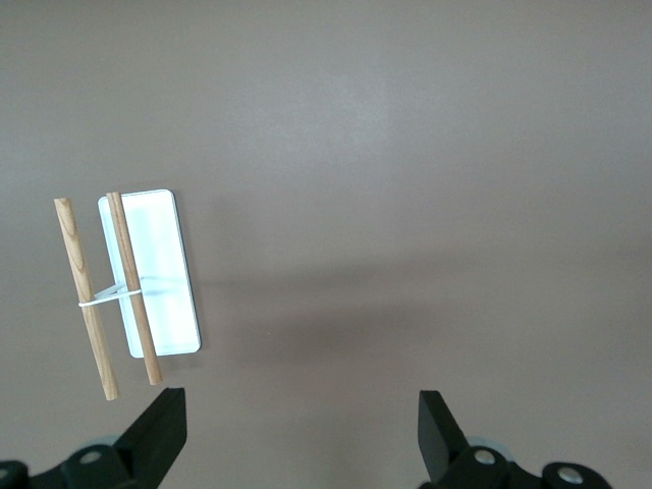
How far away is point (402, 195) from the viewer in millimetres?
541

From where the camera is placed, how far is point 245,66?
52.1 centimetres

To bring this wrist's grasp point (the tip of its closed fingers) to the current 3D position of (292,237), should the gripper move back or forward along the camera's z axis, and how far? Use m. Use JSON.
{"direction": "forward", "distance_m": 0.392}

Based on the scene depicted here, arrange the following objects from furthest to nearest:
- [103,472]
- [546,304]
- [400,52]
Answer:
[546,304] → [400,52] → [103,472]

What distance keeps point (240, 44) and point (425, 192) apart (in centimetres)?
31.4

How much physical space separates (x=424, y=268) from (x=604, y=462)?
16.29 inches

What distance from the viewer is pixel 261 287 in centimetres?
56.9

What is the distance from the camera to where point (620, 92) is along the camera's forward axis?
511mm

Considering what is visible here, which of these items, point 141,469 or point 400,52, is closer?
point 141,469

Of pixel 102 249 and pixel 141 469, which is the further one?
pixel 102 249

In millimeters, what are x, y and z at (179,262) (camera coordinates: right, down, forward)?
(-213, 19, 563)

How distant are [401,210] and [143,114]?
0.377m

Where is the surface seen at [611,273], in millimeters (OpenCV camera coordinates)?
(397, 35, 550)

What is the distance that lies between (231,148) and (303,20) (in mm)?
189

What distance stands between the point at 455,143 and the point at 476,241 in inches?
5.45

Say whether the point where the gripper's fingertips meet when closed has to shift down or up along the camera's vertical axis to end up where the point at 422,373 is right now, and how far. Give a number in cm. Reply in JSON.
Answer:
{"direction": "down", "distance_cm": 12.2}

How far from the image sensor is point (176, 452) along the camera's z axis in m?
0.142

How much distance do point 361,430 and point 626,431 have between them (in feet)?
1.300

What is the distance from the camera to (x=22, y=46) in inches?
20.68

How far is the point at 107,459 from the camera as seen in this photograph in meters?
0.103

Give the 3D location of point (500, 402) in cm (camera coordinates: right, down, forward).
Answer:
(25.7, 23.1, 58.7)

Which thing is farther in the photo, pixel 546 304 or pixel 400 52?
pixel 546 304

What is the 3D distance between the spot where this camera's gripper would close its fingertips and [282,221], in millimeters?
405

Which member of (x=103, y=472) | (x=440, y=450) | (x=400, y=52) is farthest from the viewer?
(x=400, y=52)

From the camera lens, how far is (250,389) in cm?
59.6

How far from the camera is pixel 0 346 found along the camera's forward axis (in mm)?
597

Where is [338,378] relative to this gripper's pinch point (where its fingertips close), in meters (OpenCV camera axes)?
(0.025, 0.131, 0.424)
